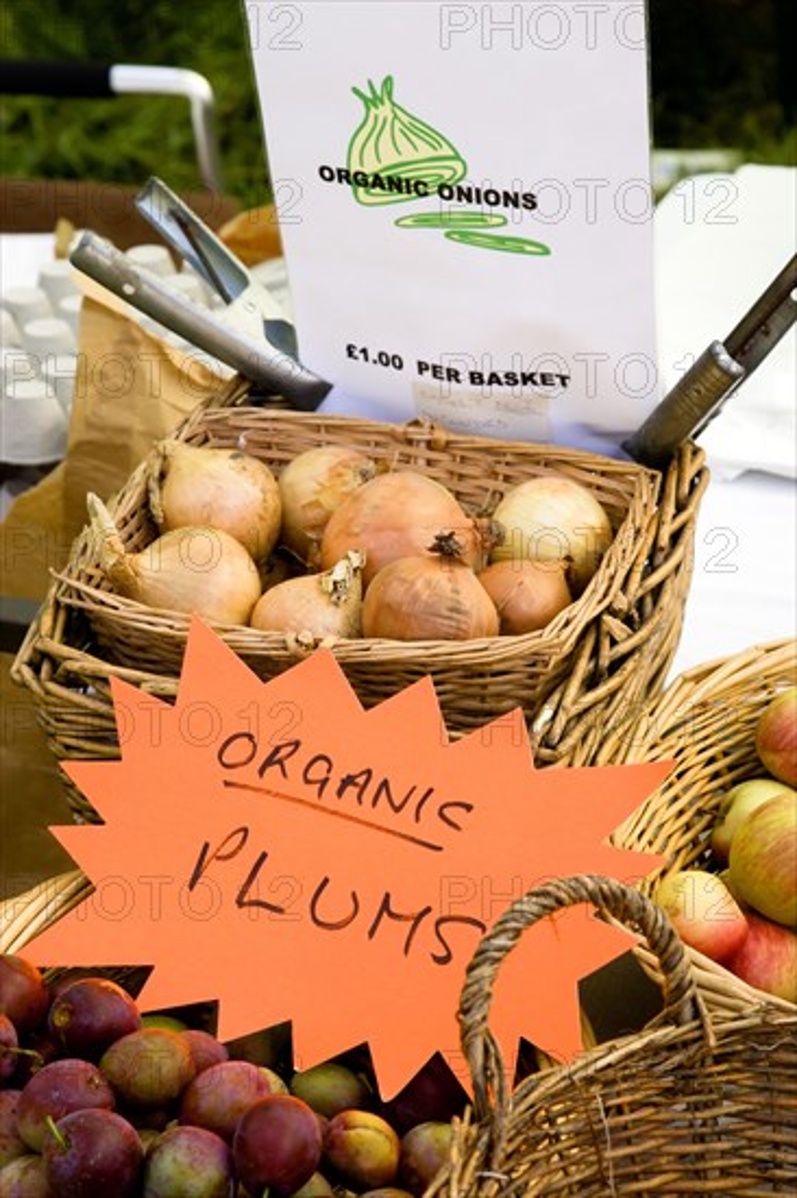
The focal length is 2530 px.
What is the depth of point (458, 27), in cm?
139.8
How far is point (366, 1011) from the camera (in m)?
1.226
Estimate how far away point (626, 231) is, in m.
1.430
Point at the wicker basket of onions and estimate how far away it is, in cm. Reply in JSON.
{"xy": [373, 573], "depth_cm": 139.6}
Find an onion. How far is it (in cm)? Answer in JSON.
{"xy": [181, 569], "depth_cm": 136.8}
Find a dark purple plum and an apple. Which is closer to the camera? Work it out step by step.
Dark purple plum: at (59, 1096), depth ≈ 114.3 cm
Apple: at (702, 911), depth ≈ 135.0 cm
Depths: 114.3 < 135.0
Closer to the camera: dark purple plum
